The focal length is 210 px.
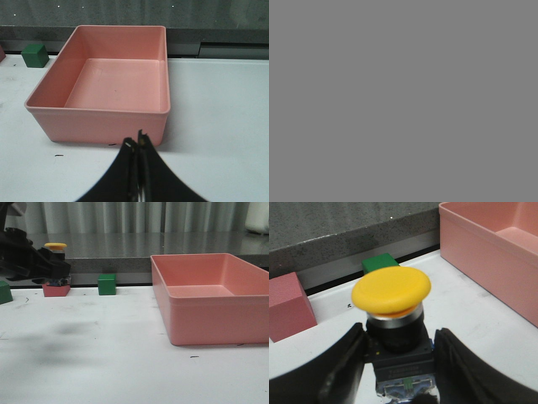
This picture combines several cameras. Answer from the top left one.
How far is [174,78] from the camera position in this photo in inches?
21.86

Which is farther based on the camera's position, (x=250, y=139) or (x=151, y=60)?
(x=151, y=60)

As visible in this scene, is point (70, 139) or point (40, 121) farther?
point (70, 139)

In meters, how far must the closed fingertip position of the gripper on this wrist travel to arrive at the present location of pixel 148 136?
0.26

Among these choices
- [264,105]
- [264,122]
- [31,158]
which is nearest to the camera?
[31,158]

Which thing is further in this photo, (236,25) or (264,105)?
(236,25)

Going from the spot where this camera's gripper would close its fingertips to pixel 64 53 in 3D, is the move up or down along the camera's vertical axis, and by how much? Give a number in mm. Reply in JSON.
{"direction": "up", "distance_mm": 129}

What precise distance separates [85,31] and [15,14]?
0.890 feet

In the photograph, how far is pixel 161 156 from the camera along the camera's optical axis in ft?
1.26

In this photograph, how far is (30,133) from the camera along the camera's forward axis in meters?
0.43

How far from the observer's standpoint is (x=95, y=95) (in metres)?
0.51

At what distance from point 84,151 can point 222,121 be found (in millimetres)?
291

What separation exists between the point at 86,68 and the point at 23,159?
0.29 meters

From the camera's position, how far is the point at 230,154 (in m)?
0.38

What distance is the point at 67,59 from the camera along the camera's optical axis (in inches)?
19.53

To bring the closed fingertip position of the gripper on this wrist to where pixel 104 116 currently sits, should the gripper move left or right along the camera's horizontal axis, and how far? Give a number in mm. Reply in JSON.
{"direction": "left", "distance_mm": 50}

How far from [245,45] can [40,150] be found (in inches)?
23.03

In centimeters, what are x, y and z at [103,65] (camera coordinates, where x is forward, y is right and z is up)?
(60.3, -8.6, 8.9)

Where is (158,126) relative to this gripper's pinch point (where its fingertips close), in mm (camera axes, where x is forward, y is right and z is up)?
(233, 39, -19)

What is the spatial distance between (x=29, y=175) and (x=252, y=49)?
2.067 ft

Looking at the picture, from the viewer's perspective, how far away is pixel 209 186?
0.34m

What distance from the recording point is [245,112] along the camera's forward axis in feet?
1.50

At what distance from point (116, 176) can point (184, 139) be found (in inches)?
13.98

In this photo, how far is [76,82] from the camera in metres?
0.55

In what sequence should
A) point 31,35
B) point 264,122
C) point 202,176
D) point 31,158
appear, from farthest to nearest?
point 31,35 → point 264,122 → point 31,158 → point 202,176

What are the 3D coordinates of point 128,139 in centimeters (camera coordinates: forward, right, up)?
(10.7, -0.2, -2.3)

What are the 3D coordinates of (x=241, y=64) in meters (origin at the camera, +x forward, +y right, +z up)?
(0.594, 0.309, 0.091)
